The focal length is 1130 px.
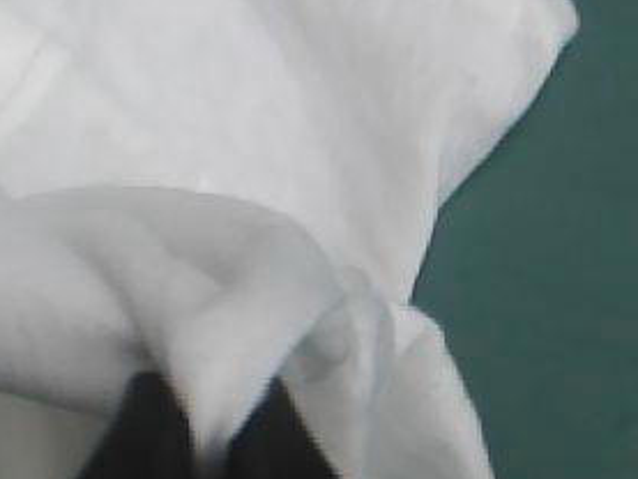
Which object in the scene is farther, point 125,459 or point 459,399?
point 459,399

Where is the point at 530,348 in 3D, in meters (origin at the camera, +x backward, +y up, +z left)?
(-0.259, -0.024, -0.046)

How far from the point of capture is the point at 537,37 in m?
0.26

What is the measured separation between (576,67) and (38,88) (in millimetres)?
124

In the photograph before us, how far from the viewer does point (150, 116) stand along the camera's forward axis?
25.6 cm

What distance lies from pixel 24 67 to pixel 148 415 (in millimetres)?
161

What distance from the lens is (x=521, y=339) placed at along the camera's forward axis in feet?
0.85

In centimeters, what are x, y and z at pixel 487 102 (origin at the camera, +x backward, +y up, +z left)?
(-25.9, 3.1, -3.7)

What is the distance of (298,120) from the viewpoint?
26.2 centimetres

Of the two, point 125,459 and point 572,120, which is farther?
point 572,120

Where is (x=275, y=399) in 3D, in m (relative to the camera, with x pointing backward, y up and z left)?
(-0.112, -0.015, 0.004)

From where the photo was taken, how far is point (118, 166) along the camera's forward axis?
24.7 cm

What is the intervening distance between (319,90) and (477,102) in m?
0.04

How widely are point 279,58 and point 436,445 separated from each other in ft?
0.31

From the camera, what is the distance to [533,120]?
268 mm

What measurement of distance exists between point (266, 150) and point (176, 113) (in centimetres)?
2.2

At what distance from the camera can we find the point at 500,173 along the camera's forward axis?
266 millimetres

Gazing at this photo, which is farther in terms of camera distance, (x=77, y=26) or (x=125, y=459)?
(x=77, y=26)

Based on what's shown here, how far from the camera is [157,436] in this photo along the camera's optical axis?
10.2cm

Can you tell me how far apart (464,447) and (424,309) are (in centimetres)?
3.3

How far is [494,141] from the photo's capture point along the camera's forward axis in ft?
0.86
